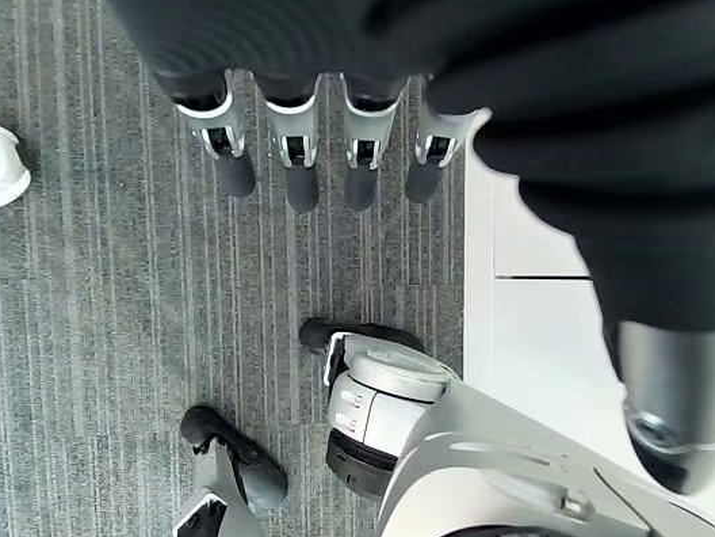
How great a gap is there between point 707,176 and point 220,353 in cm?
64.9

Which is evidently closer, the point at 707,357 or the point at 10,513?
the point at 707,357

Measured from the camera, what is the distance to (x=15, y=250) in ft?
1.984

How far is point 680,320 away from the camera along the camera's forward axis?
72 mm

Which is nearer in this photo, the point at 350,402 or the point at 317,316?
the point at 350,402

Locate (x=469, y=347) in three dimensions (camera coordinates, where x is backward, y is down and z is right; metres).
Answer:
(-0.660, 0.126, 0.177)

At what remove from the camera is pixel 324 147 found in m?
0.647

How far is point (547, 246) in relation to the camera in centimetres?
50.0

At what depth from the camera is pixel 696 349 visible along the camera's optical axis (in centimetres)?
7.4

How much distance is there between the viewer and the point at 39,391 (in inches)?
24.09

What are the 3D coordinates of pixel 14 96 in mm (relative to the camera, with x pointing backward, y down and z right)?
(-600, -233, -468)

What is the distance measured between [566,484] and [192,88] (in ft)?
0.513

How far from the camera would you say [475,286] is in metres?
0.640

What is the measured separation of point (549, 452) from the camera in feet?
0.528

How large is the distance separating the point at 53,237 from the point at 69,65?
0.238m

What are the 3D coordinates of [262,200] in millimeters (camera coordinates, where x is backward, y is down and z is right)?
(-639, -101, -142)

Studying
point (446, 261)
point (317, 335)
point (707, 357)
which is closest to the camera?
point (707, 357)

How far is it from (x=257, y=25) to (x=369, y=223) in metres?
0.590

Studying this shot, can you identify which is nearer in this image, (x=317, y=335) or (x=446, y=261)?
(x=317, y=335)

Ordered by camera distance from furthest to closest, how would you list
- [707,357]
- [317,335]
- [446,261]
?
[446,261] > [317,335] > [707,357]

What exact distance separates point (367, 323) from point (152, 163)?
1.279 ft

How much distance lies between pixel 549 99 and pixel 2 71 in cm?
78.0

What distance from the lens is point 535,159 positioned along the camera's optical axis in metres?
0.069
